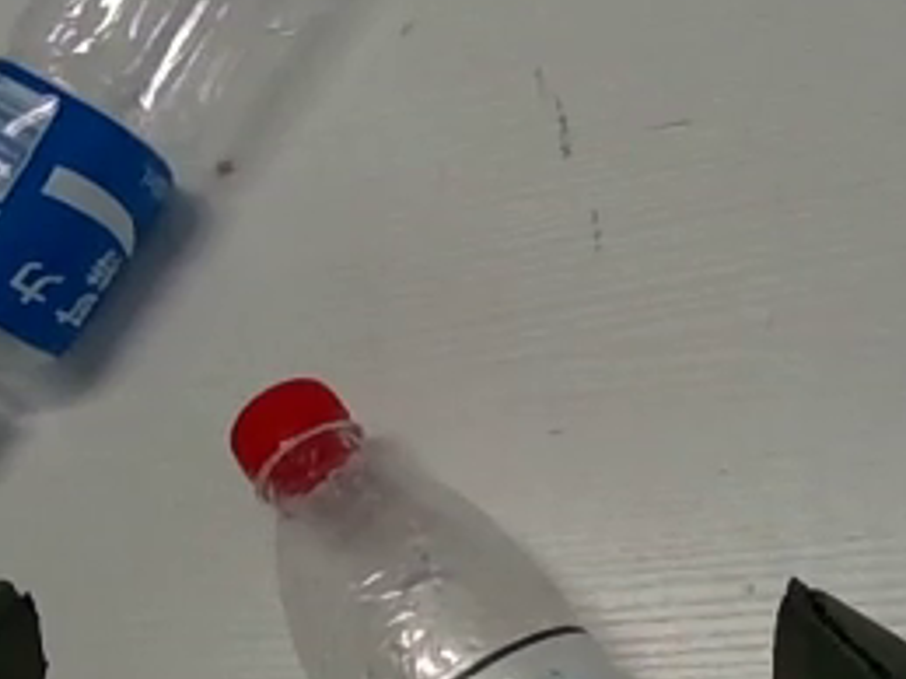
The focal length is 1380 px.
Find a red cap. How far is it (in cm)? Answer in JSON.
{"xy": [288, 439], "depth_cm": 36.0}
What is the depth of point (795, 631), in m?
0.144
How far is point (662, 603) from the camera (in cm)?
35.5
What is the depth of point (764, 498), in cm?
35.6
